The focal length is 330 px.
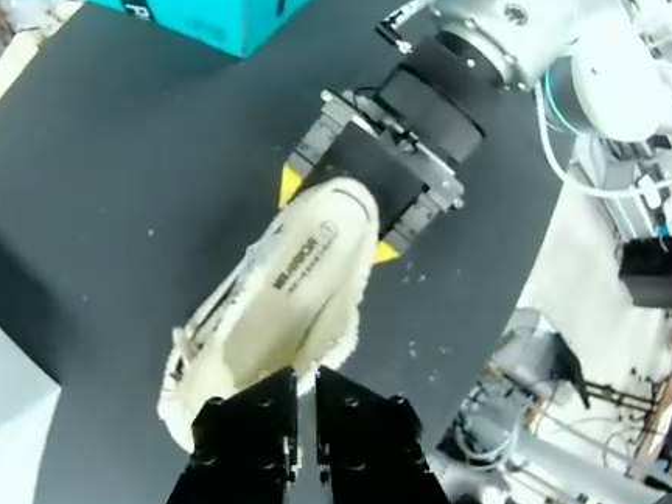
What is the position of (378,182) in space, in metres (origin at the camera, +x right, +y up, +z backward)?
(0.042, 0.067, -0.314)

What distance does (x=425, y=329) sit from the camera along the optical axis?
0.318m

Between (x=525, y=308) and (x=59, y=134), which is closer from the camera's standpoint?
(x=59, y=134)

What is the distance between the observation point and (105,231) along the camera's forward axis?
24.7 cm

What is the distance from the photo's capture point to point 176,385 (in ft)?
0.680

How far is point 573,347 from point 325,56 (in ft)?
6.054

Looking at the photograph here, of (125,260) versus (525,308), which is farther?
(525,308)

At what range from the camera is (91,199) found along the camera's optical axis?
244 millimetres

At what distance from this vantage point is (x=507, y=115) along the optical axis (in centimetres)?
37.0

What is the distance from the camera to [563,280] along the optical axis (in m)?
1.367

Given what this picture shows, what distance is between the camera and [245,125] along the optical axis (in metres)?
0.285

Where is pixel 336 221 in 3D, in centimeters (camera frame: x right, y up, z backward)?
(0.1, 2.5, -26.6)

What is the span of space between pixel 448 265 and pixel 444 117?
0.182m

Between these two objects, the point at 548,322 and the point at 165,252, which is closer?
the point at 165,252

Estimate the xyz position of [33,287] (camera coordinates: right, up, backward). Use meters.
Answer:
(-0.298, -0.034, -0.220)

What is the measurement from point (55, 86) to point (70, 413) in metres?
0.359

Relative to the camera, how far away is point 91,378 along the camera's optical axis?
232 millimetres

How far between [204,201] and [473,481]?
1134 millimetres

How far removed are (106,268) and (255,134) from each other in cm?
18.7

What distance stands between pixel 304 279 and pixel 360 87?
0.683 feet

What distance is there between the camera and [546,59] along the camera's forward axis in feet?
0.535

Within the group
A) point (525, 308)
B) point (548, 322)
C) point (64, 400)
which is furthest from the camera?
point (525, 308)

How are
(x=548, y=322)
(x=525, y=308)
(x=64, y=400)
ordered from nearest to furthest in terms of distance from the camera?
1. (x=64, y=400)
2. (x=548, y=322)
3. (x=525, y=308)
